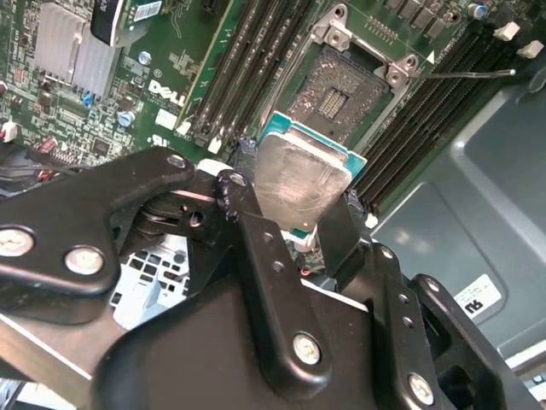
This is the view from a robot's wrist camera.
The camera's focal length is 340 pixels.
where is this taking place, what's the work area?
It's inside an open computer chassis with a green motherboard.

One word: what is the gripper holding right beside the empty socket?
CPU

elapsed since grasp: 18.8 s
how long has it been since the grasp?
It has been 18.8 s since the grasp.

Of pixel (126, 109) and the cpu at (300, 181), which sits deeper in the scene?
Pixel (126, 109).

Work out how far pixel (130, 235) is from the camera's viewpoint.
9.5 centimeters.

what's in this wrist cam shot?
A black robot gripper is holding a CPU with teal edges close to an open socket on a green circuit board.

